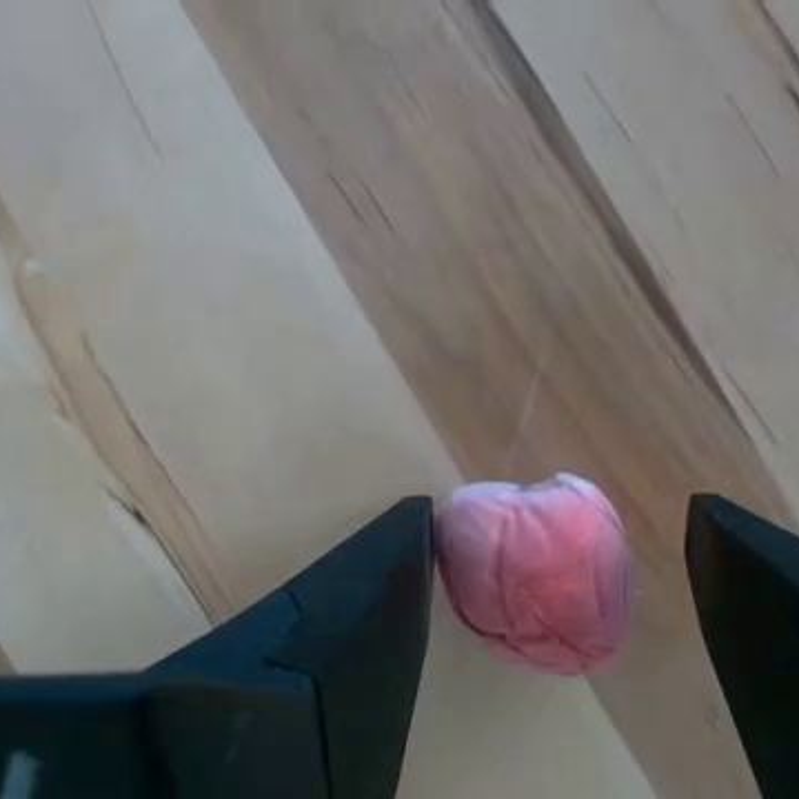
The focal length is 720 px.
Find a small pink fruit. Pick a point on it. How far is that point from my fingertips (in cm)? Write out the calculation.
Where the fingertips would meet: at (568, 525), depth ~ 10.9 cm
Small pink fruit: at (540, 571), depth ~ 10.8 cm
Forward = object depth - fingertip depth = 10.8 - 10.9 = -0.1 cm
Right of the fingertips ~ -0.4 cm
Down from the fingertips ~ 0.7 cm
Total distance = sqrt(forward**2 + right**2 + down**2) = sqrt((-0.1)**2 + (-0.4)**2 + 0.7**2) = 0.8 cm
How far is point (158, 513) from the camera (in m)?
0.124
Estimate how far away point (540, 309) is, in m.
0.118
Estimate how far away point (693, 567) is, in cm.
10.5
